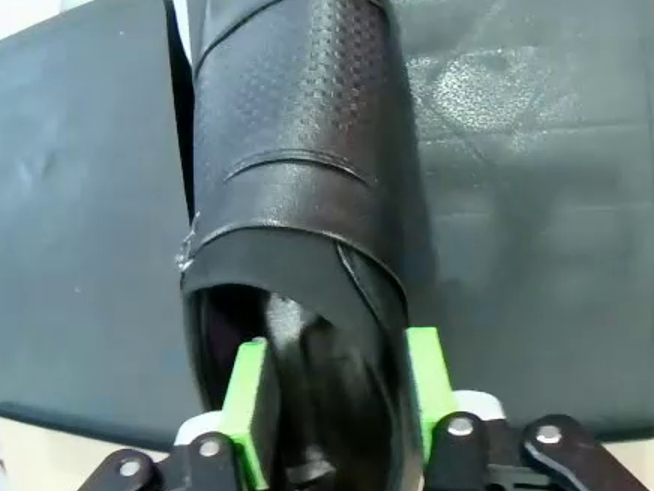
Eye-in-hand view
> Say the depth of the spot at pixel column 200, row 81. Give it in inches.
About 8.4 inches
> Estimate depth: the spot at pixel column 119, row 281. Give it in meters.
About 0.278 meters
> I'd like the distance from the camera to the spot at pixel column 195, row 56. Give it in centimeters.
About 23.9 centimeters
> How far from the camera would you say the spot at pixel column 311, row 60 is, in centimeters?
About 17.7 centimeters
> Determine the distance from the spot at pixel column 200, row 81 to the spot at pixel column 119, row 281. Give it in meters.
About 0.123 meters
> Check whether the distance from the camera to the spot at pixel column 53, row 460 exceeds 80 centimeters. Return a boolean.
False
